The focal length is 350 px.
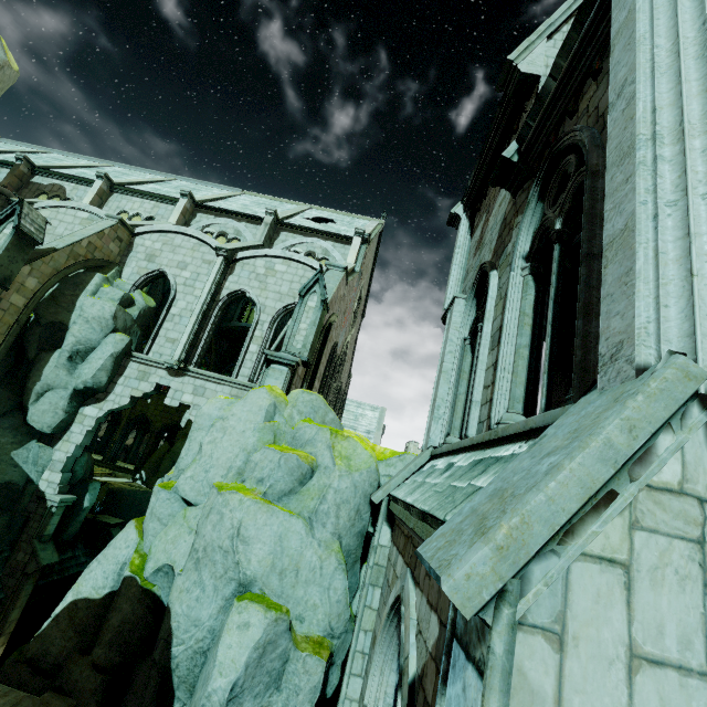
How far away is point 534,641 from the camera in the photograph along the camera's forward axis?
1.59m

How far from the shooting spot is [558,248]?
15.8 ft

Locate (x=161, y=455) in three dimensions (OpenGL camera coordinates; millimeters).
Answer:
(-15190, -8098, -28016)

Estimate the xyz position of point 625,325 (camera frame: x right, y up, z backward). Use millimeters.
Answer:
(1810, 187, -2350)

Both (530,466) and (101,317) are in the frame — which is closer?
(530,466)

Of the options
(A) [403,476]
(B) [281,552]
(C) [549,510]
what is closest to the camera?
(C) [549,510]

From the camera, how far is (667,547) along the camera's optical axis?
1.72 metres

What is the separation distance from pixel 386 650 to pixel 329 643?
1899 mm

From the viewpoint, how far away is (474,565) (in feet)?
5.38

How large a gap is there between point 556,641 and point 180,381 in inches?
668

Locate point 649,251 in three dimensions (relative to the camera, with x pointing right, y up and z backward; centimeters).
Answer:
(201, 69, -240)

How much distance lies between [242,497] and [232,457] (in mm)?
2156

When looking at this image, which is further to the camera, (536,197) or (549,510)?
(536,197)

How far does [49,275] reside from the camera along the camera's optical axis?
49.4 ft

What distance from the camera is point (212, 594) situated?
7.02 meters

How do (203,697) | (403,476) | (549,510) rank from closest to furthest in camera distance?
1. (549,510)
2. (203,697)
3. (403,476)

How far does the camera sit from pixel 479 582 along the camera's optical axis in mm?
1613

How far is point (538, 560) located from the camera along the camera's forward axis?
1.70 metres

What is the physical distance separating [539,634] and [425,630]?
2.74 m

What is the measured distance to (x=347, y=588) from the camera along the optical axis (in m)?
7.53

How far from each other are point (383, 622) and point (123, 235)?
67.7ft

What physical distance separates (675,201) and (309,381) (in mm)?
14840

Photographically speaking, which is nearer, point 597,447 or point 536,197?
point 597,447
